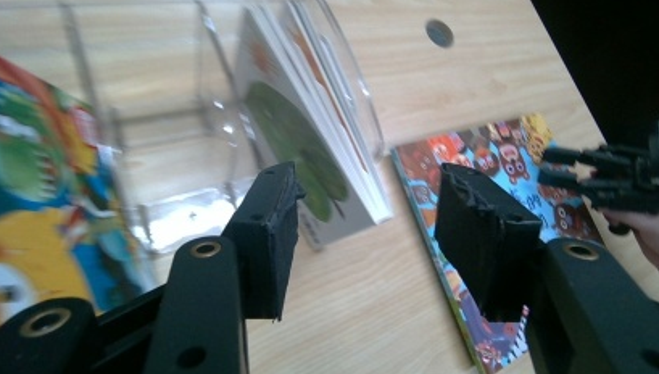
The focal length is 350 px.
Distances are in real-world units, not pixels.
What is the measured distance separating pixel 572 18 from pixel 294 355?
131.1cm

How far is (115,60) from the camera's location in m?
0.335

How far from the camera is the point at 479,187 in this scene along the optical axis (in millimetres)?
89

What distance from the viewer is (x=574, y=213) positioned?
0.462 metres

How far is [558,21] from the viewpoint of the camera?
1.128m

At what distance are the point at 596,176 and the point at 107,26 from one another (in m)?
0.576

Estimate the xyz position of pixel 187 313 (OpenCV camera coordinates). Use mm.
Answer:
(-23, 20, 56)

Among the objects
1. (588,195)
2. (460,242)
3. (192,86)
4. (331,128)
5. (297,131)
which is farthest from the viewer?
(588,195)

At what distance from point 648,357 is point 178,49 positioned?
0.407 m

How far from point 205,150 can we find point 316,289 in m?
0.171

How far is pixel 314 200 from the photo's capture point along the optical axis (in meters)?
0.290

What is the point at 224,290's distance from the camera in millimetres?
60

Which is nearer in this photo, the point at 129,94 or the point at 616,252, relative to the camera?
the point at 129,94

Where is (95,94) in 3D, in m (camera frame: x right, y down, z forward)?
(-0.214, -0.085, 0.320)

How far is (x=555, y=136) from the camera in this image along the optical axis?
0.532 m

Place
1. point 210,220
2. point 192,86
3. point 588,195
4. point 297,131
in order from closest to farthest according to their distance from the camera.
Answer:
1. point 297,131
2. point 210,220
3. point 192,86
4. point 588,195

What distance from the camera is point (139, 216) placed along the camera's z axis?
0.301 meters

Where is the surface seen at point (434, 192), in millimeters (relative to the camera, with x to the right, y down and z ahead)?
(118, 6, 392)

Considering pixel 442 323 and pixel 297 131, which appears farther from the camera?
pixel 442 323

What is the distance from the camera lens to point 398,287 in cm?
36.5

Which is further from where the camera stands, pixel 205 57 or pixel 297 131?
pixel 205 57

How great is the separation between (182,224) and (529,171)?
423 mm

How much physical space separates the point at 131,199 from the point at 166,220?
0.035 meters
